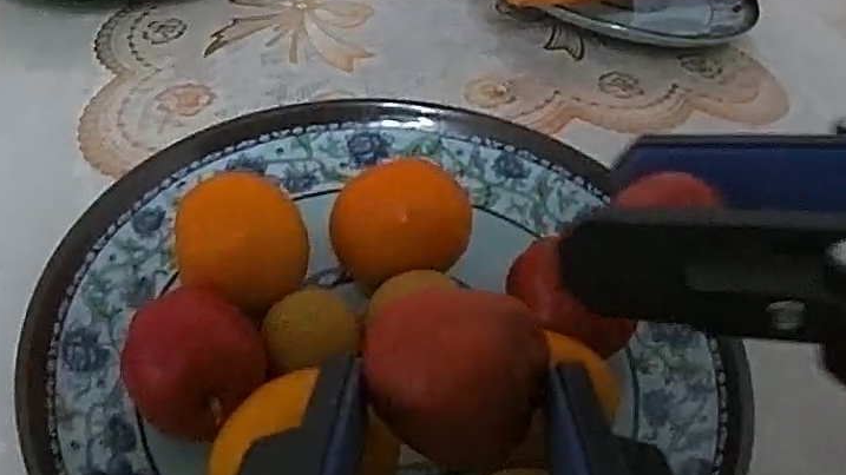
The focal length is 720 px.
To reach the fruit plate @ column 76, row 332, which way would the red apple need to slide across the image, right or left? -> left
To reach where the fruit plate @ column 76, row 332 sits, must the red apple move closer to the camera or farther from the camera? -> farther
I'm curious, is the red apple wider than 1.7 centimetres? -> Yep
